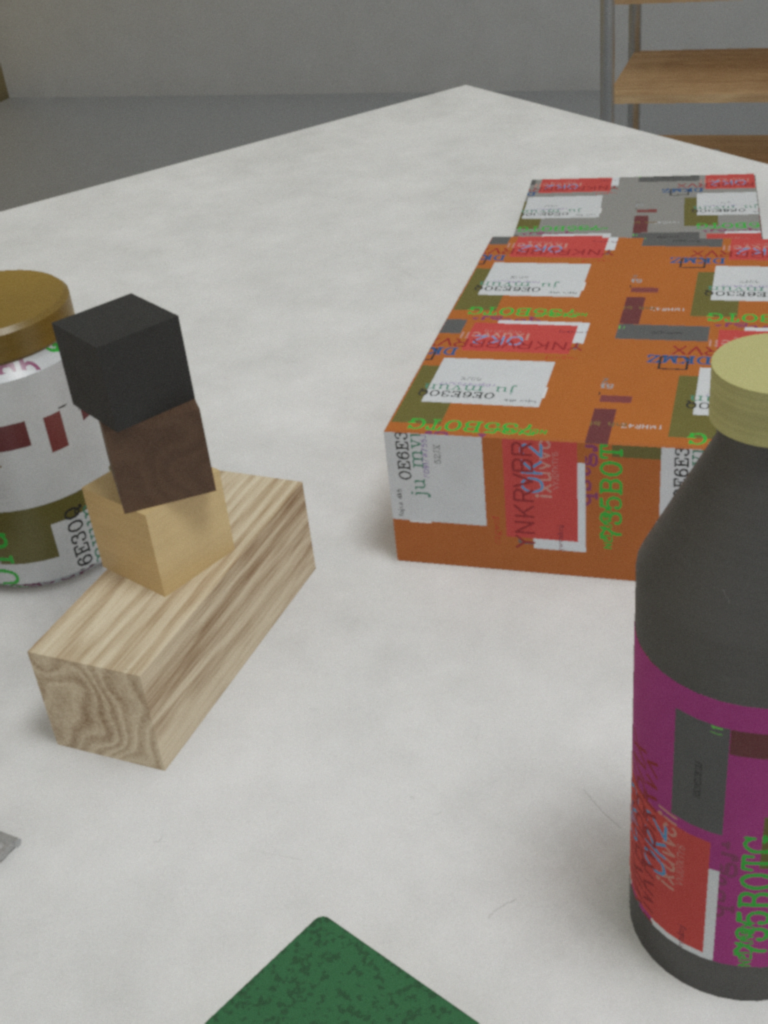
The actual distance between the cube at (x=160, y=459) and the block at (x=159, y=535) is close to 0.029 m.
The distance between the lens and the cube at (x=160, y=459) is 0.427 m.
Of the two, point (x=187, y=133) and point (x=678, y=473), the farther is point (x=187, y=133).
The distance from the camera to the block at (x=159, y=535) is 0.439 m.
